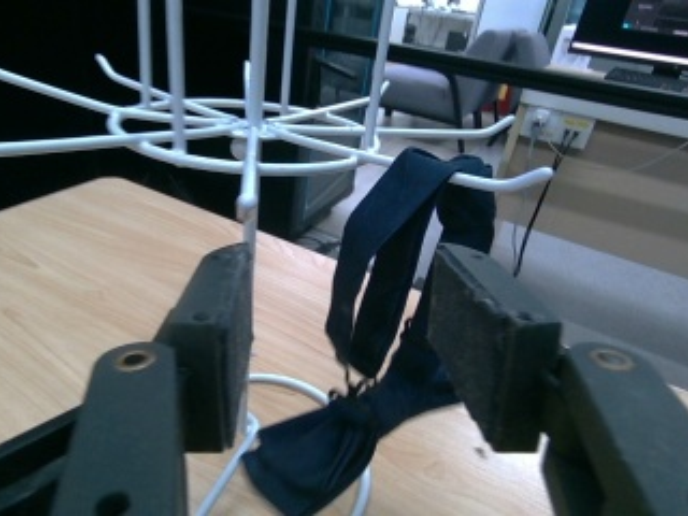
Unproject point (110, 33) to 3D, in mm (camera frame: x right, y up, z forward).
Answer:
(-623, 601, 1194)

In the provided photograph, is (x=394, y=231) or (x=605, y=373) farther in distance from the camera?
(x=394, y=231)

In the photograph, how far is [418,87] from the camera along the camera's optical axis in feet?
9.466

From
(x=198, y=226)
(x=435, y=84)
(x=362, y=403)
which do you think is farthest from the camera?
(x=435, y=84)

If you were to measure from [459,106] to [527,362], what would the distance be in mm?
3084

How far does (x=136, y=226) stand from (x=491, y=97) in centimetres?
343.0

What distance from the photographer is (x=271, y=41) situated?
1.162 m

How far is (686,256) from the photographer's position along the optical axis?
50.47 inches

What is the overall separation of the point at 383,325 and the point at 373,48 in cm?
100.3

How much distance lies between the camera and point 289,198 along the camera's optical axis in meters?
1.574

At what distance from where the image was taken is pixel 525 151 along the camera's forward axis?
1317 millimetres

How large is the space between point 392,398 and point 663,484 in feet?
0.464

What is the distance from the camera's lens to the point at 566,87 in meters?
0.908

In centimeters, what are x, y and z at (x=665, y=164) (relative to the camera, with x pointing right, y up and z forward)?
(78.5, 23.0, 120.5)

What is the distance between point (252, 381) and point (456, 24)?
5.012 metres

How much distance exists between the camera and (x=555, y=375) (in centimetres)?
7.5

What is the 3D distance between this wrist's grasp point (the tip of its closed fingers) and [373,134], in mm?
73

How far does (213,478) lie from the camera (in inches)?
10.47

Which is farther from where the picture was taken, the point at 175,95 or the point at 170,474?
the point at 175,95

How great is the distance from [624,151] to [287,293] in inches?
44.73

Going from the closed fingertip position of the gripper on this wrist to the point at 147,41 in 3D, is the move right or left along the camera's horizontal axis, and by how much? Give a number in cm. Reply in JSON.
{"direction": "left", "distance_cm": 7.8}

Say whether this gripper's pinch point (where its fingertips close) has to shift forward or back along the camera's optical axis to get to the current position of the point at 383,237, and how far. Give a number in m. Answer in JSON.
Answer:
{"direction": "forward", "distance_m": 0.025}

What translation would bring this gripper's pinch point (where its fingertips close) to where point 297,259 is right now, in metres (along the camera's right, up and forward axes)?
(-0.048, 0.005, 0.373)

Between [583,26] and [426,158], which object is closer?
[426,158]

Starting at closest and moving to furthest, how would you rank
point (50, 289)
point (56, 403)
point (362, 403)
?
point (362, 403) → point (56, 403) → point (50, 289)

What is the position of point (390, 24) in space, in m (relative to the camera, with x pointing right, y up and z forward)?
(0.015, 0.075, 0.152)

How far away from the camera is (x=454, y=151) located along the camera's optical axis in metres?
3.044
